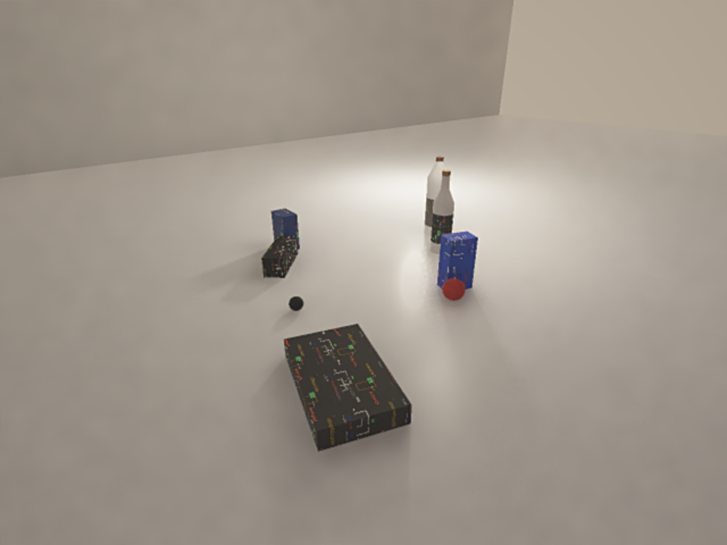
40 centimetres: is the box near column 344, row 386 farther than that from the camera? True or false? True
Find the distance between the spot at pixel column 442, row 212 and the camera. Report lengths in cm. Roughly is fine. 151
Estimate the distance that separates the spot at pixel column 427, row 384 and the bottle near column 442, row 212. Report lengths in cm. Roughly is fine. 74
How much distance lies between the box near column 344, row 386 and the spot at pixel column 102, row 368, point to point? Report lengths in cm. Roughly is fine. 59
how far away is the spot at pixel column 298, row 337 from the camera in this shot
Report lengths in cm. Roughly is fine. 101
Can you tell if the bottle near column 442, row 212 is more than 200 centimetres away from the camera? True or false? False
